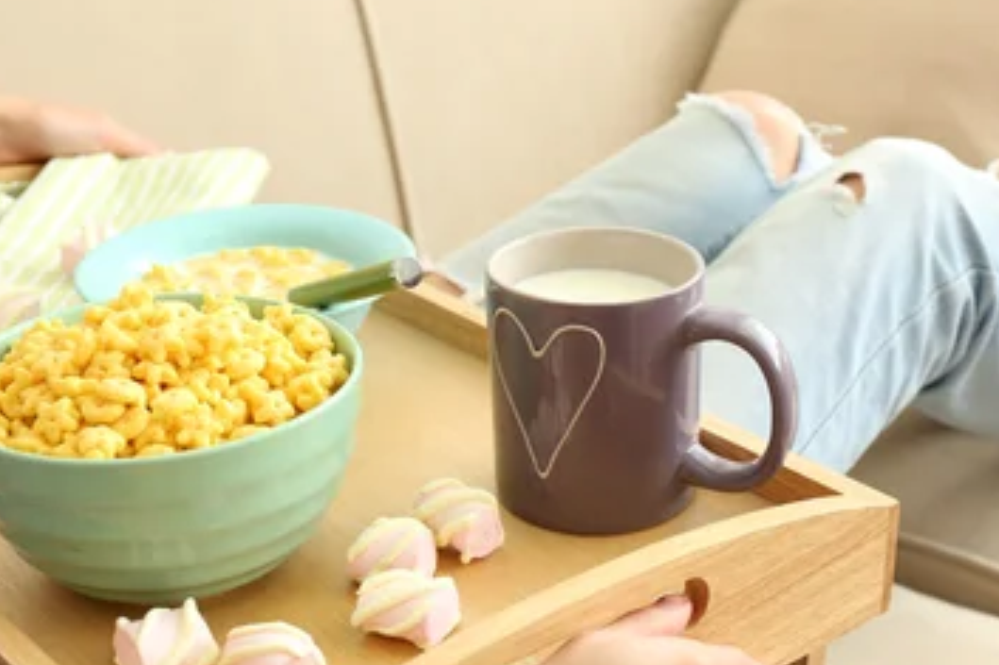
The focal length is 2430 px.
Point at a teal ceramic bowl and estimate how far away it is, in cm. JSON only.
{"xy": [162, 496], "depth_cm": 83.0}
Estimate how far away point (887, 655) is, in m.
1.127
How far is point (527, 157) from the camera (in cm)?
166.4
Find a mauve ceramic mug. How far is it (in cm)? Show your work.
Position in the image: (612, 380)
Edge pixels: (570, 230), (655, 524)
Apparent size = sqrt((655 - 570)^2 + (524 - 230)^2) = 306 px
Physical size: about 11.2 cm
Depth = focal length * physical size / apparent size = 2430 * 11.2 / 306 = 88.9 cm
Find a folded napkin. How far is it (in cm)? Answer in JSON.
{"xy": [15, 253], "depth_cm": 115.0}
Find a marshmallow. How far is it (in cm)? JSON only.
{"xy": [273, 660], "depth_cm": 82.0}
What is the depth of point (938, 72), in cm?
149.9
